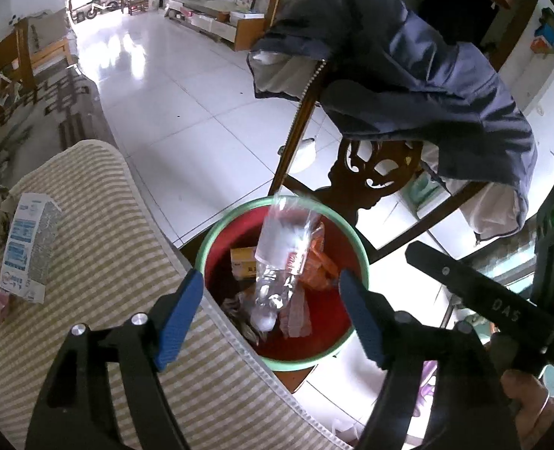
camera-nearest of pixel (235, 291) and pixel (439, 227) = Pixel (235, 291).
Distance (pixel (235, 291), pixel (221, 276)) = 3.9 centimeters.
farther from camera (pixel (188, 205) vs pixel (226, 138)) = Pixel (226, 138).
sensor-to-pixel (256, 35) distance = 185.4 centimeters.
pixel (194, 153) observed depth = 118.0 centimeters.
